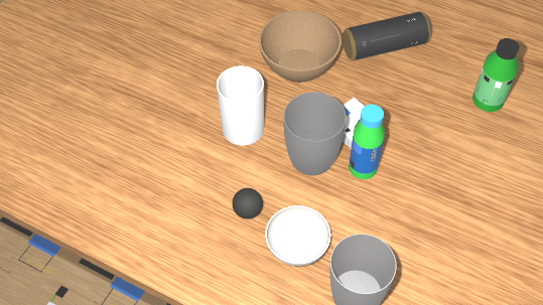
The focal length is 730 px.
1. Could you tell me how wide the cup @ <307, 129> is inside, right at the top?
8.3 centimeters
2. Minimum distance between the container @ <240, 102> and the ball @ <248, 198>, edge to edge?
9.2 centimeters
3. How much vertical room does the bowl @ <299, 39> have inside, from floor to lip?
5.8 centimeters
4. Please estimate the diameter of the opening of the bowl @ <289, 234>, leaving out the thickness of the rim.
8.3 centimeters
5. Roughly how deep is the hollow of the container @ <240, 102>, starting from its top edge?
9.7 centimeters
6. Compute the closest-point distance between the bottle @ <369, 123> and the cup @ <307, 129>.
1.2 centimeters
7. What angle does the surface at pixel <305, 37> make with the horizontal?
58 degrees
